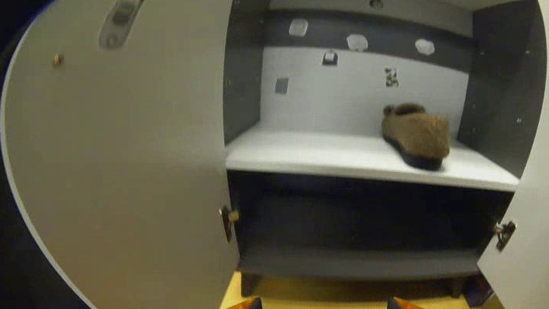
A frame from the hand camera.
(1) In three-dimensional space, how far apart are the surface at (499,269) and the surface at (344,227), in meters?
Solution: 0.307 m
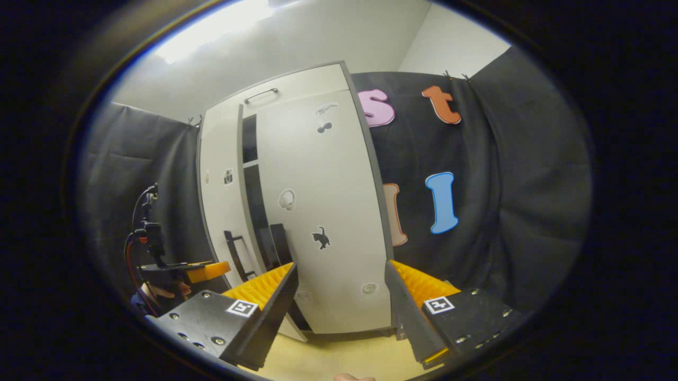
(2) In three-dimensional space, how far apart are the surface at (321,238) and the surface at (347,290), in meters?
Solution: 0.159 m
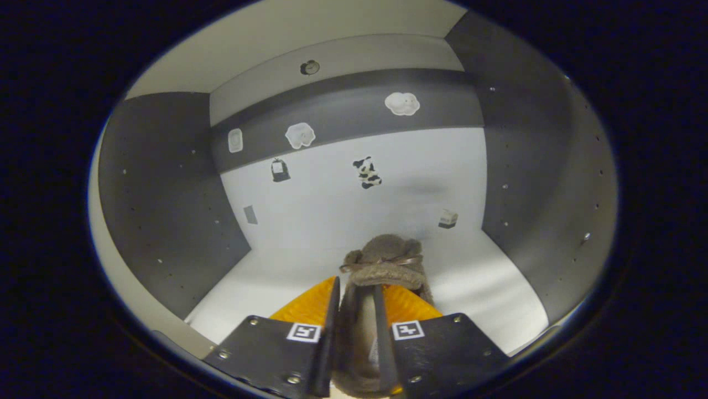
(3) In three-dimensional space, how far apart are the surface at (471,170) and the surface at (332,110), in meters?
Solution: 0.238 m
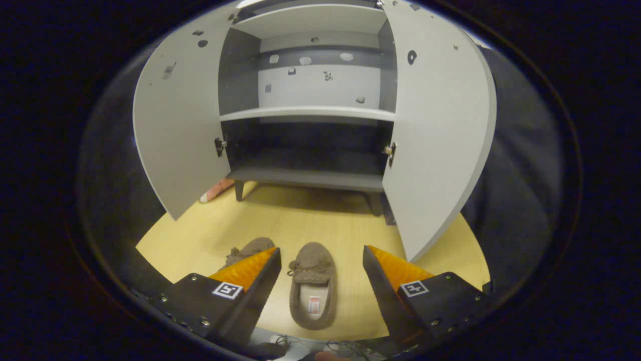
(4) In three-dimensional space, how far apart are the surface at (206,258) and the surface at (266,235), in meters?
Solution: 0.173 m
